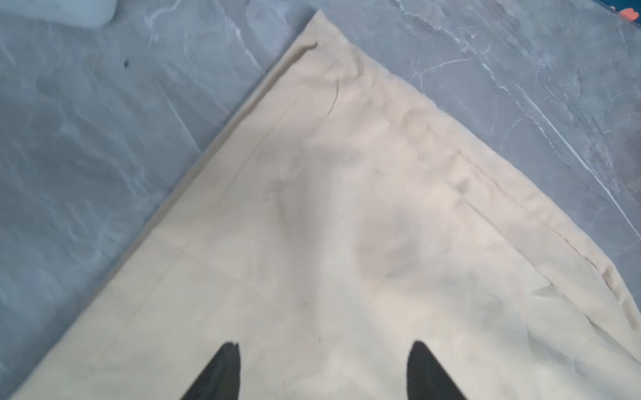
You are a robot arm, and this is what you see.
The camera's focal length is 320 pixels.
Tell me which of point (206, 181) and point (451, 16) is more distant from the lens. Reply in plain English.
Farther: point (451, 16)
